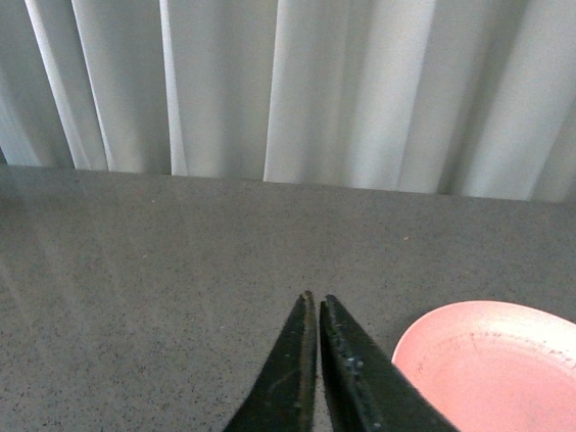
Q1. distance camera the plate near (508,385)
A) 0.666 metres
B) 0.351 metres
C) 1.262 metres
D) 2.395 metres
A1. B

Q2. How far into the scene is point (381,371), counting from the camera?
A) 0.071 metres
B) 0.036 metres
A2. A

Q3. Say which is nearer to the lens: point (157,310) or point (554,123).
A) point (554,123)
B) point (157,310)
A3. B

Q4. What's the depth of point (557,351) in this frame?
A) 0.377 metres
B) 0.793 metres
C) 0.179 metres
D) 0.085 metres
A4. A

